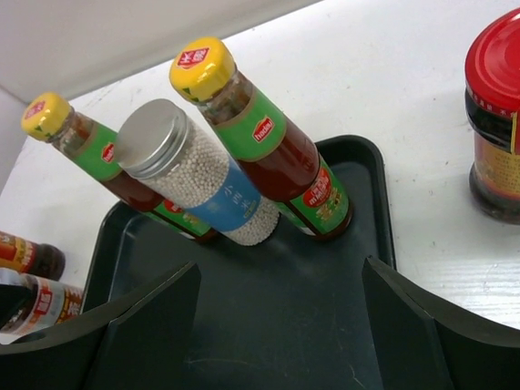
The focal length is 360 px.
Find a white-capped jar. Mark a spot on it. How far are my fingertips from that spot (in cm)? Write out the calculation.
Where the fingertips would meet: pixel (280, 268), depth ~ 14.9 cm
White-capped jar: pixel (161, 149), depth ~ 22.9 cm
Ahead = object depth - fingertip depth = 22.9 - 14.9 = 8.0 cm
Right of the fingertips ~ -7.9 cm
Down from the fingertips ~ -6.5 cm
Distance = sqrt(ahead**2 + right**2 + down**2) = sqrt(8.0**2 + (-7.9)**2 + (-6.5)**2) = 13.0 cm
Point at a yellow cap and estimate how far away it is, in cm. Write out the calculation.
Position in the image: (204, 66)
Edge pixels: (178, 92), (225, 46)
Size in the image = sqrt((225 - 178)**2 + (92 - 46)**2) = 66 px
Real size ~ 3.2 cm
Distance from the camera = focal length * real size / size in the image = 360 * 3.2 / 66 = 17.5 cm
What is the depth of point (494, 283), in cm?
24.9
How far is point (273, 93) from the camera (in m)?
0.430
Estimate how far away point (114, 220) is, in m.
0.439
